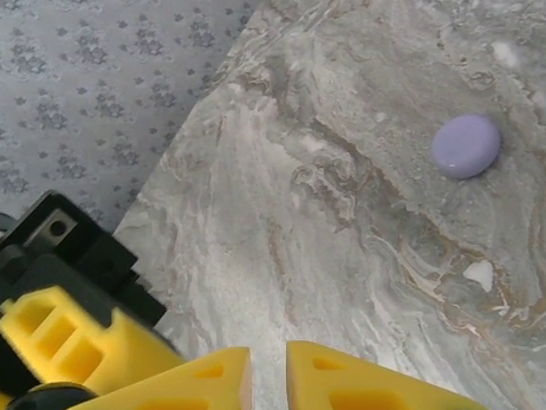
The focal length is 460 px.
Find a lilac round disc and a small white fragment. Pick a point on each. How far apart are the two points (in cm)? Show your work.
Lilac round disc: pixel (467, 144), depth ≈ 33.3 cm
Small white fragment: pixel (504, 52), depth ≈ 36.5 cm
Gap across the image ≈ 8.9 cm
Depth gap = 36.5 − 33.3 = 3.2 cm
Total distance = √(gap across the image² + depth gap²) = √(8.9² + 3.2²) = 9.5 cm
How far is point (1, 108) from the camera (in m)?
0.65
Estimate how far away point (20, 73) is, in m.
0.65
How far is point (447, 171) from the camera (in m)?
0.34
